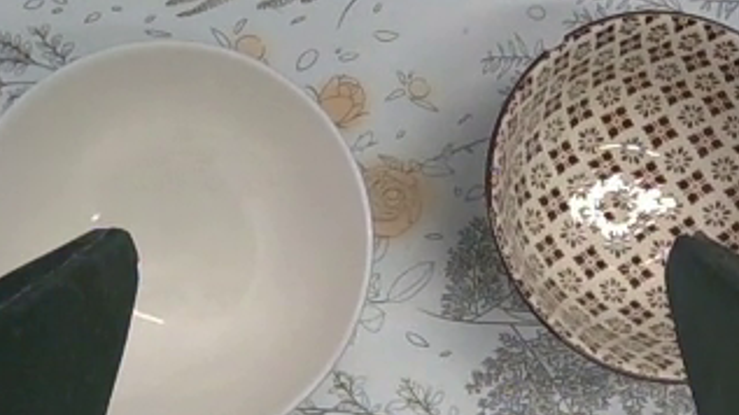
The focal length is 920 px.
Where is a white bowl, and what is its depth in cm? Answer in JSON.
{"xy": [185, 148], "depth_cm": 31.6}
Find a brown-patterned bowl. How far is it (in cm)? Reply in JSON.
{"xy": [656, 127], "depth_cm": 33.2}
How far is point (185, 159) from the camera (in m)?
0.321
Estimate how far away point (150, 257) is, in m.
0.315
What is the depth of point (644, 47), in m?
0.303
